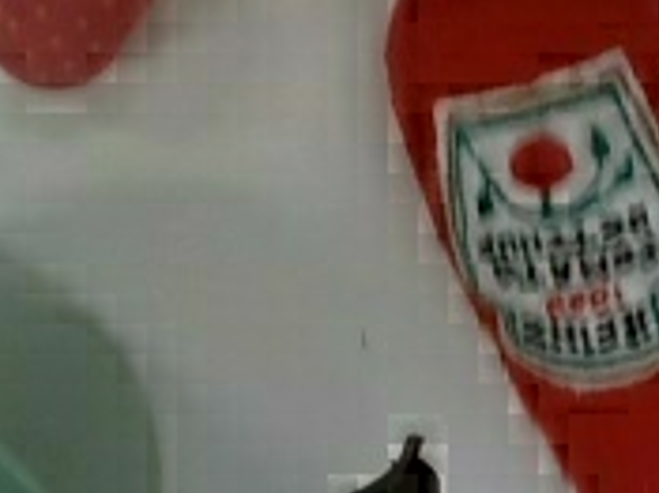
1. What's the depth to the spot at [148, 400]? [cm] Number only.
32.0
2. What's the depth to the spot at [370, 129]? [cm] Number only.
30.4
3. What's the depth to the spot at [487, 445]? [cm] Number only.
30.8
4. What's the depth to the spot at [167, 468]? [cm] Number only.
32.1
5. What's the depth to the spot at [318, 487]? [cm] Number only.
31.5
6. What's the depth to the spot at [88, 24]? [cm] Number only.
28.2
